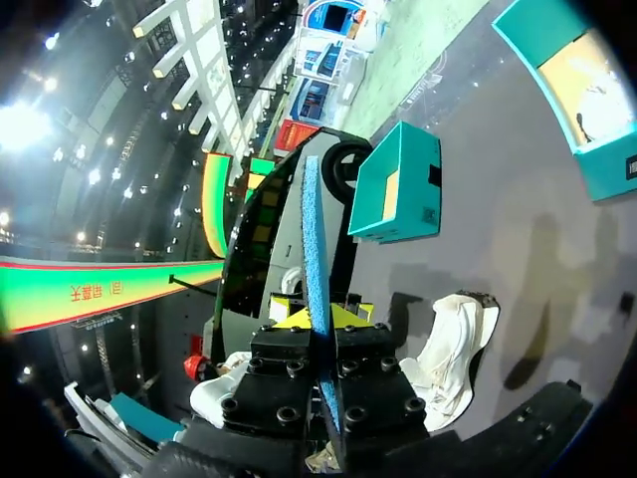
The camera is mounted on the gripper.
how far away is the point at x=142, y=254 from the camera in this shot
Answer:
452.6 centimetres
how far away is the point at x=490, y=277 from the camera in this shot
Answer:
29.0 centimetres
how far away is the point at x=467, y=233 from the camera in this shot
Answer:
38.0 centimetres
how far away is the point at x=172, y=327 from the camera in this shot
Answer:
547.6 centimetres
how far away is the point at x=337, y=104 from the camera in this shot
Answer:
612.6 centimetres
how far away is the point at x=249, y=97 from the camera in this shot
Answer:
651.5 centimetres
